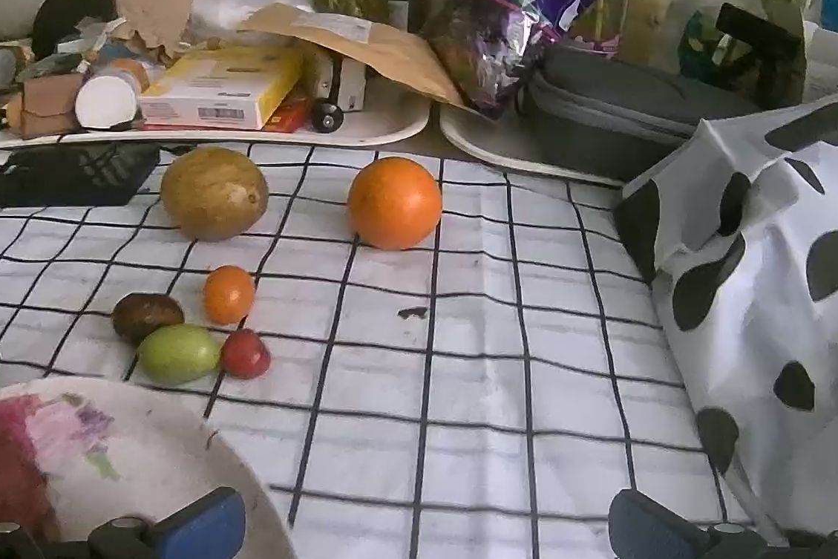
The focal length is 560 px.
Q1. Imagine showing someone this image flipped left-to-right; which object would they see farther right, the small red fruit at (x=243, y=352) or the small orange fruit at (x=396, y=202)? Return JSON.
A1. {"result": "the small red fruit"}

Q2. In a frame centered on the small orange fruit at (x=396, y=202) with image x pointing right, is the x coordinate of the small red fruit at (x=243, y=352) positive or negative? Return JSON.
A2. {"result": "negative"}

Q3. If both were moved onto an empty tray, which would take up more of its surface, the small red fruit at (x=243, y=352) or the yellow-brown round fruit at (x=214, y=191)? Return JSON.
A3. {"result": "the yellow-brown round fruit"}

